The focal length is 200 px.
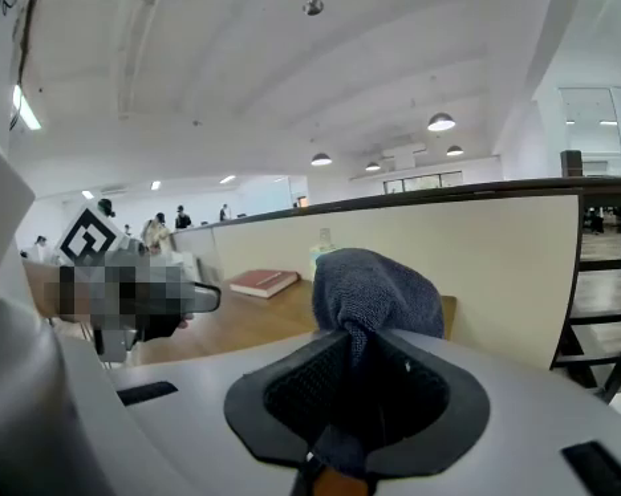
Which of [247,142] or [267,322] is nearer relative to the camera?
[267,322]

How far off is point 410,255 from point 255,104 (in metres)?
4.566

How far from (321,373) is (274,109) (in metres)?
4.883

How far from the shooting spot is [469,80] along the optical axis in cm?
221.5

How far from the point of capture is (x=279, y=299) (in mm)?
682

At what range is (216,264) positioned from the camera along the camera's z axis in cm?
152.8

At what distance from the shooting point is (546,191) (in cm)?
21.9

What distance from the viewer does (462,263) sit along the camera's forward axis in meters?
0.388

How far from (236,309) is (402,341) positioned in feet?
2.188

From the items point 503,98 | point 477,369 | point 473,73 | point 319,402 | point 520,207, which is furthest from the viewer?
point 473,73

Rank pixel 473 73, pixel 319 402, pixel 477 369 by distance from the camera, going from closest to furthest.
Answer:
pixel 477 369, pixel 319 402, pixel 473 73

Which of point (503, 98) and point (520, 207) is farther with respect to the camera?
point (503, 98)

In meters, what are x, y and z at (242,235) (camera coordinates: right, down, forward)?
(-0.378, -0.066, 1.117)

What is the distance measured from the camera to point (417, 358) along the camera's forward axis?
68 mm

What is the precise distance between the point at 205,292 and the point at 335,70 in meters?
4.012

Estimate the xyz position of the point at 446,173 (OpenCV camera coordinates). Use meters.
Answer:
(3.670, -2.084, 4.408)

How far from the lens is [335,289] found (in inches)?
4.45

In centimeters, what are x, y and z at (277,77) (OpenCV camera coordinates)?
(-74.5, -296.9, 292.2)

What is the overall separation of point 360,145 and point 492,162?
377.0 cm

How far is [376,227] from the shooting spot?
538mm

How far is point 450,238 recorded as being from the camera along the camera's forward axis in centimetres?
39.7

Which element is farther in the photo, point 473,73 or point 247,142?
point 247,142

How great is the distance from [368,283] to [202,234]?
1.797 m
